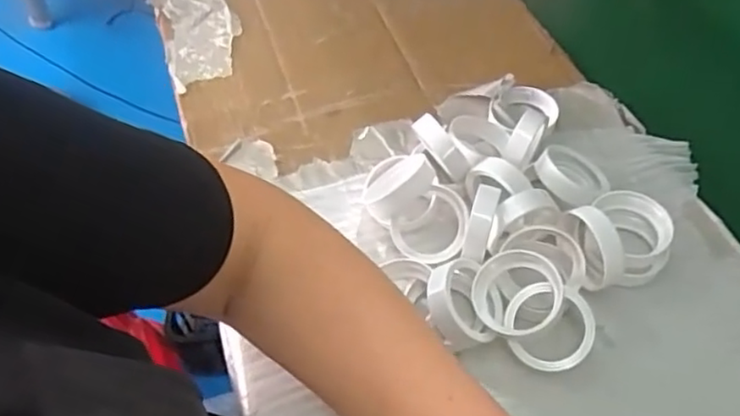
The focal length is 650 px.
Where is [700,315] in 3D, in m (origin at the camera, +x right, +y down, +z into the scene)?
(0.211, 0.069, 0.415)

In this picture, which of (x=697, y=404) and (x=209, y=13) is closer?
(x=697, y=404)

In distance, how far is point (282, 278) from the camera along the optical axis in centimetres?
32.2

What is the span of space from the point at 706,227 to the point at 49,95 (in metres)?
0.417

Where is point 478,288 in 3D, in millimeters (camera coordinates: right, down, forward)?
(67, 50, 399)

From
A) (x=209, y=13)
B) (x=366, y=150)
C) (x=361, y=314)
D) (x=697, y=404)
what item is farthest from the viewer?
(x=209, y=13)

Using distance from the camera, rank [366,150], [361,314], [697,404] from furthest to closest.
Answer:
[366,150] → [697,404] → [361,314]

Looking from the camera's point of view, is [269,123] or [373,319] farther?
[269,123]

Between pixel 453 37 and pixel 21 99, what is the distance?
0.412 metres

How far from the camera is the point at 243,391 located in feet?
1.304

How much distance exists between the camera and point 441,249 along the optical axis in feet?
1.477

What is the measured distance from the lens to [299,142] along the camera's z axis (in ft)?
1.712

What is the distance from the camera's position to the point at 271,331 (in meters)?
0.326

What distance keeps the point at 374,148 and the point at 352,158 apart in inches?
0.83

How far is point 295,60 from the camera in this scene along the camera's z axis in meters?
0.588

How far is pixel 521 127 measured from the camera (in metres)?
0.460

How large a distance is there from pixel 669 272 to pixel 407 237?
17.6 centimetres

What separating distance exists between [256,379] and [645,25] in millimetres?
1164

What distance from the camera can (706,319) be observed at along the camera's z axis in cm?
41.3

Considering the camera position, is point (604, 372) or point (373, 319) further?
point (604, 372)

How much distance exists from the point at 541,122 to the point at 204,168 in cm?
25.1

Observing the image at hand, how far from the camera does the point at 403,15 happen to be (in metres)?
0.617

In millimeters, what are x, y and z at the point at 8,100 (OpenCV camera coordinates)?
(-142, -42, 255)
